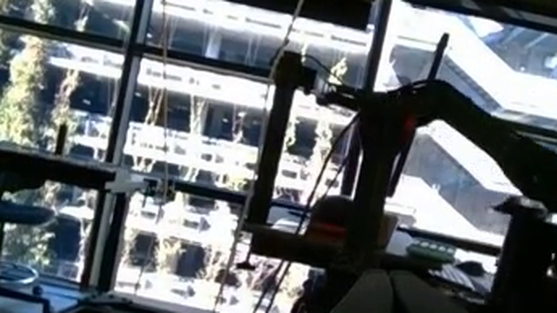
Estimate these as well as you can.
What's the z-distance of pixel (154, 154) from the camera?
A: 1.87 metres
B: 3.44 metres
B
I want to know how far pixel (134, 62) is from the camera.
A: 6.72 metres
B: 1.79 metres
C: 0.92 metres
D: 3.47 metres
D
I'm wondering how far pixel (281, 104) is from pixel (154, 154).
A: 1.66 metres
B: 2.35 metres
B
